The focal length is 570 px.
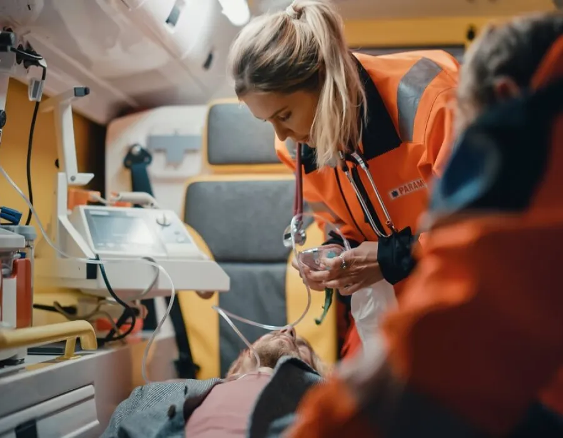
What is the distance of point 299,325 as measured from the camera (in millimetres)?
2131

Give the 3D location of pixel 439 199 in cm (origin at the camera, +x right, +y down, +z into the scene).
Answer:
(15, -2, 55)

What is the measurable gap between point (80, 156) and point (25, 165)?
50 cm

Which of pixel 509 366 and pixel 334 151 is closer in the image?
pixel 509 366

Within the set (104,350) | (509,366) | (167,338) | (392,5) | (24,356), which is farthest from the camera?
(392,5)

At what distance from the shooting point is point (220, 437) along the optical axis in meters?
1.02

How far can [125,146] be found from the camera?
238cm

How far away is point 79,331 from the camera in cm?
133

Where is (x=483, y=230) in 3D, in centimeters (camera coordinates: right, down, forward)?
(18, 1, 50)

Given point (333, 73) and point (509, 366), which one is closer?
point (509, 366)

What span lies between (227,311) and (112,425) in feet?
3.41

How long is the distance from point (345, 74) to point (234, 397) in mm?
768

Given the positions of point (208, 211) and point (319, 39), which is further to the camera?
point (208, 211)

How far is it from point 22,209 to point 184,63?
953 mm

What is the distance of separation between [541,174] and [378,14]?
2195mm

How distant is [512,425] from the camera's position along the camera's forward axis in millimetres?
505

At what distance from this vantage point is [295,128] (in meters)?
1.39

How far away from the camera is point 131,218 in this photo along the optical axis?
70.7 inches

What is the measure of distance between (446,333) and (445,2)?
2.25 m

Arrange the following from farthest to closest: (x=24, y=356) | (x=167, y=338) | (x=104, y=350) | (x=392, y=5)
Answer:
(x=392, y=5), (x=167, y=338), (x=104, y=350), (x=24, y=356)

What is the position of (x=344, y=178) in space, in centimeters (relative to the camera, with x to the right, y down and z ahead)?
(17, -11, 153)

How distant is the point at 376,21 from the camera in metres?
2.47

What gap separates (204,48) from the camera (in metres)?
2.39
